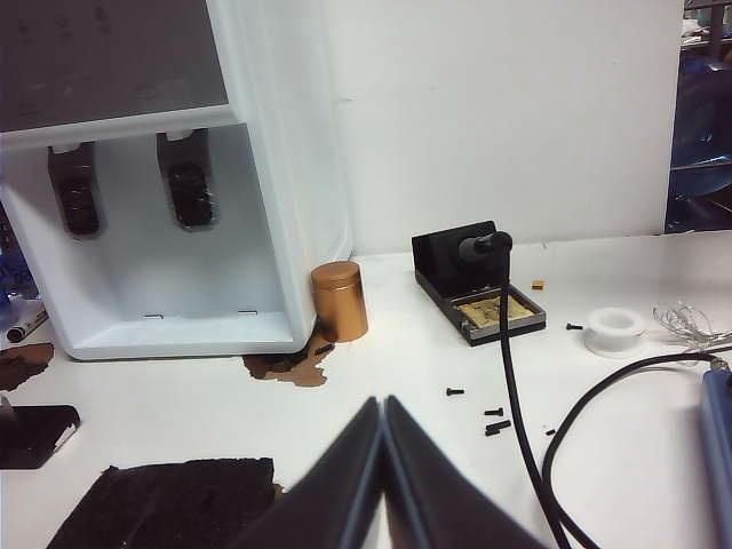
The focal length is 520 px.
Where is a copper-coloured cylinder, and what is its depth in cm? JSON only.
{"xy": [336, 280], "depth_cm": 46.2}
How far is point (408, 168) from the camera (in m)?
0.634
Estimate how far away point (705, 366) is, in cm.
38.7
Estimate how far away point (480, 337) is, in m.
0.451
